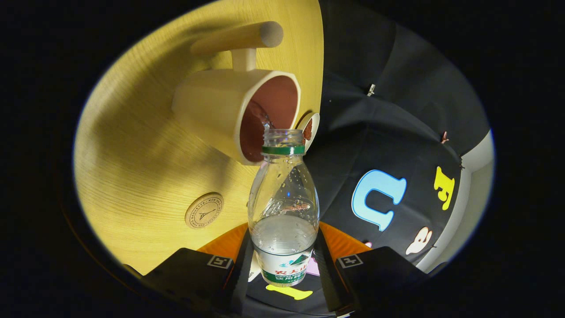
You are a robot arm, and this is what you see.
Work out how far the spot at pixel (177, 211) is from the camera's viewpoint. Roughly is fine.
14 centimeters

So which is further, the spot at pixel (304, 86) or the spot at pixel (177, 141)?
the spot at pixel (304, 86)

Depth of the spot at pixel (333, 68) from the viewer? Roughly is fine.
66 centimeters

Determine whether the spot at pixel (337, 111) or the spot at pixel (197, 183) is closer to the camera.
the spot at pixel (197, 183)

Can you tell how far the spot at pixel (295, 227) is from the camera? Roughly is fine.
9 centimeters

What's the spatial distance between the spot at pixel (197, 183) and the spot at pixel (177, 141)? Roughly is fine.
8 centimeters

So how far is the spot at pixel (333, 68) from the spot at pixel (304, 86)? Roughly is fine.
56 centimeters

